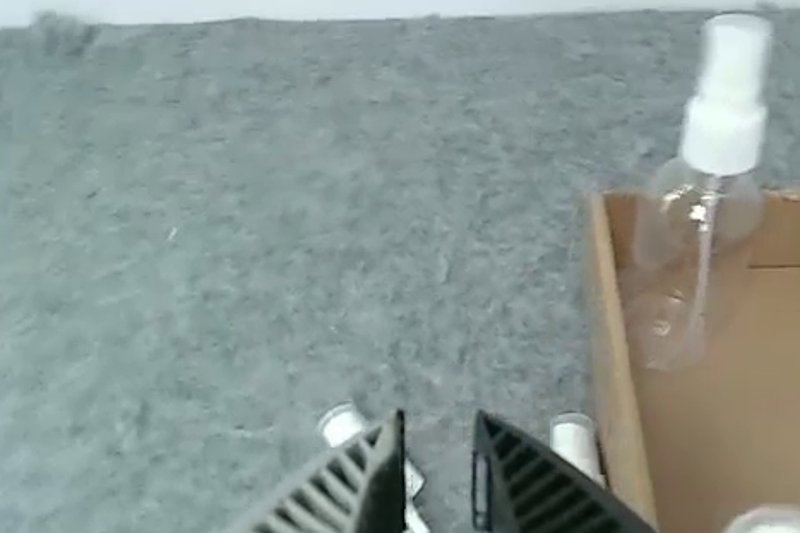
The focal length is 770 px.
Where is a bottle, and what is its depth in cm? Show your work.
Position in the image: (698, 208)
Edges: (652, 177), (761, 209)
Span in the image = √((761 − 652)² + (209 − 177)²) = 114 px
Real span ≈ 4.2 cm
Depth = focal length × real span ÷ span in the image = 770 × 4.2 ÷ 114 = 28.4 cm
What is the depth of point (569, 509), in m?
0.105
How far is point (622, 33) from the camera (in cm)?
48.2
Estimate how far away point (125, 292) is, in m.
0.361
